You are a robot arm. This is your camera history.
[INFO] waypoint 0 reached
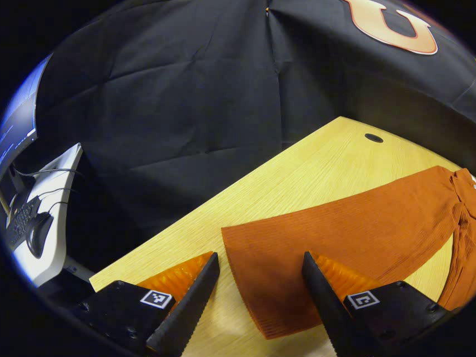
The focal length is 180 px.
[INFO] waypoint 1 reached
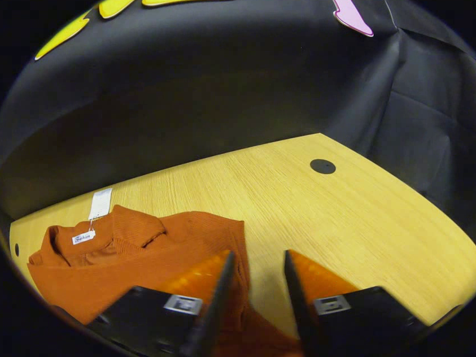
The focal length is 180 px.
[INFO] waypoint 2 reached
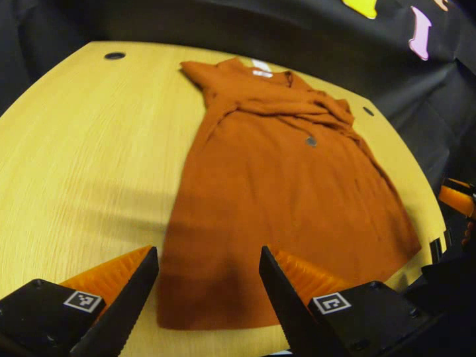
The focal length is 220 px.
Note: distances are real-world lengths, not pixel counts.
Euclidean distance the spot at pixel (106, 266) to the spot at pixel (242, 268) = 5.0 inches
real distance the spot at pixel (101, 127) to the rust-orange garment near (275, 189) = 9.9 inches
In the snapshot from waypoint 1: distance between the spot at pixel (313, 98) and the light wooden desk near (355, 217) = 12.1 inches
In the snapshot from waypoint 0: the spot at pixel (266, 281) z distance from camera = 4.6 inches
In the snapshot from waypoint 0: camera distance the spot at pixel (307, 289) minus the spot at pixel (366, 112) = -11.8 inches
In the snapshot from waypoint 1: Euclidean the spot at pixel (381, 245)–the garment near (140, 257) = 13.2 inches
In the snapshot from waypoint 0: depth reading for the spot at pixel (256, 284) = 4.6 inches
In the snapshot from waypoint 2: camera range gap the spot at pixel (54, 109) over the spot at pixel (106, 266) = 5.0 inches
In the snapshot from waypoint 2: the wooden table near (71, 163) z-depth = 7.5 inches
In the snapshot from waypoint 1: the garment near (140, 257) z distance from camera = 7.5 inches
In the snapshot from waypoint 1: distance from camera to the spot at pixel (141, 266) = 7.0 inches
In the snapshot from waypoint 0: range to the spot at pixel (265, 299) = 4.1 inches
